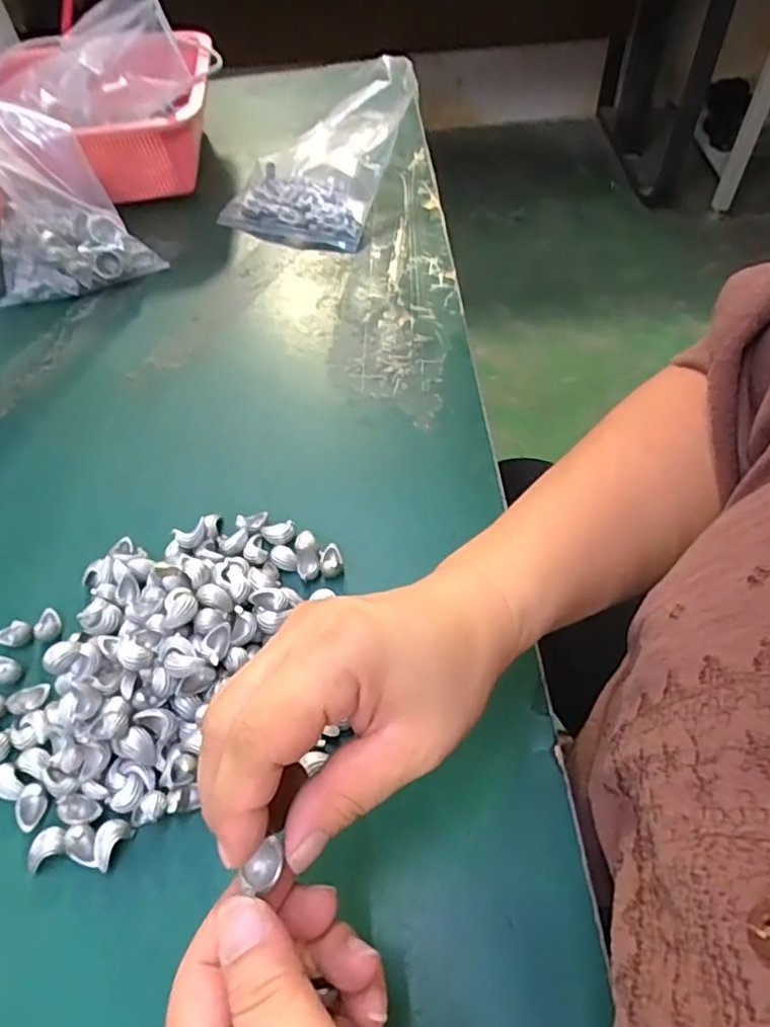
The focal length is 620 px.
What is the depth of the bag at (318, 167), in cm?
56.0
